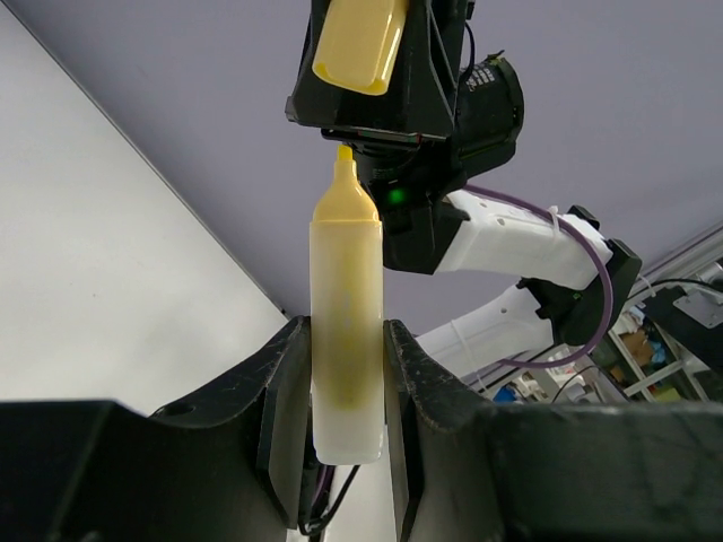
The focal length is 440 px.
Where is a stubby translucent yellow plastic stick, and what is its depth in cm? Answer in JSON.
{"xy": [359, 38], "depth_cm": 12.9}
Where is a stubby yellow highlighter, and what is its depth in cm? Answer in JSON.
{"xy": [345, 230], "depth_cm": 13.6}
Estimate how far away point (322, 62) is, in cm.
13.1
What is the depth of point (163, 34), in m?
0.668
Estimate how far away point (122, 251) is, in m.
0.498
